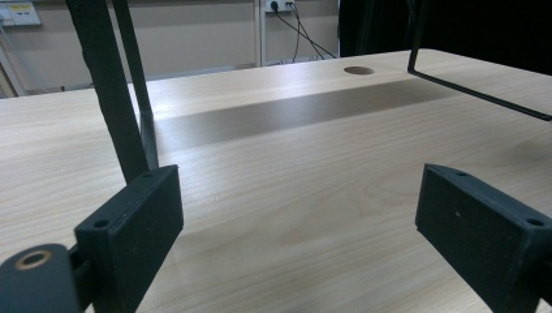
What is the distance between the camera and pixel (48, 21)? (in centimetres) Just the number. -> 104.6
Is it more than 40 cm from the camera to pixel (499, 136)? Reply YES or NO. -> NO
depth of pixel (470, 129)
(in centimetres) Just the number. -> 24.4
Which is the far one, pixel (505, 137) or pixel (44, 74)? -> pixel (44, 74)
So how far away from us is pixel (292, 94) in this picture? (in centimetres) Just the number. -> 31.7
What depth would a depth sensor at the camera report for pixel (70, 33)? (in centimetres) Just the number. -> 108.5
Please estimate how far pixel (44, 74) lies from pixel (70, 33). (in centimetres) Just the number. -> 20.2
